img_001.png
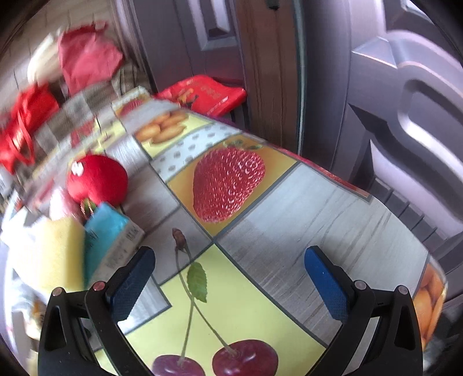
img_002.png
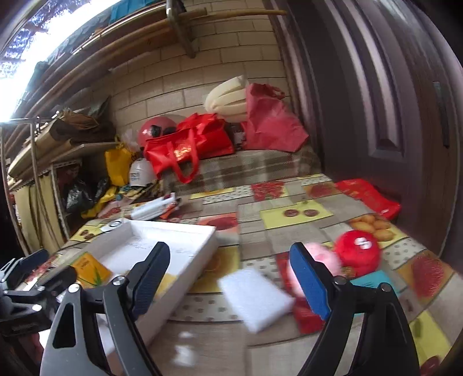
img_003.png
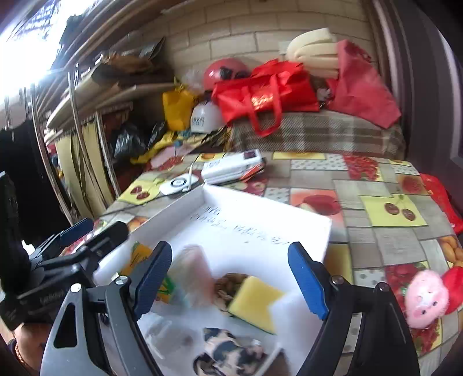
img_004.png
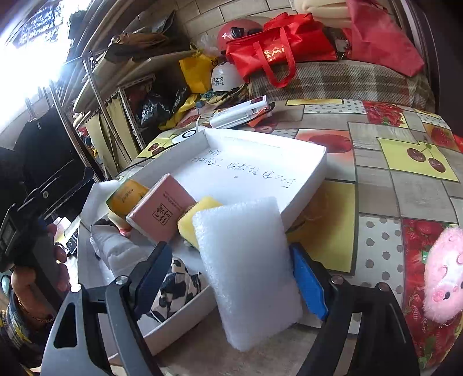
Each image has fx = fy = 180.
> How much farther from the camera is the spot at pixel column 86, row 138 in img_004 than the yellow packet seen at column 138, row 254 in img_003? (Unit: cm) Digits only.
190.7
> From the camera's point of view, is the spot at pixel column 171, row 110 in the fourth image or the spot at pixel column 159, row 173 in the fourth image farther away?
spot at pixel column 171, row 110 in the fourth image
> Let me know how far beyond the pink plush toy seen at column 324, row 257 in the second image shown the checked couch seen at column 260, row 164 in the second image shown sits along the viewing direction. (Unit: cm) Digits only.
57.4
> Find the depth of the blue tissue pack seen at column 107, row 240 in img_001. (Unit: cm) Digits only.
11.1
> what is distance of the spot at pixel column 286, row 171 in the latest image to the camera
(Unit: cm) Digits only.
22.5
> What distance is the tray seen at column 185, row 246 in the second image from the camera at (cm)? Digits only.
33.4
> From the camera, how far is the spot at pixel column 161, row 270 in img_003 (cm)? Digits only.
9.2
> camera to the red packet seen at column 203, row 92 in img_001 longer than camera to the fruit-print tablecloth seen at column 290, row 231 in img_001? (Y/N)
Y
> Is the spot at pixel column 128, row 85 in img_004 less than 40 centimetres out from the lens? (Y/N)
N
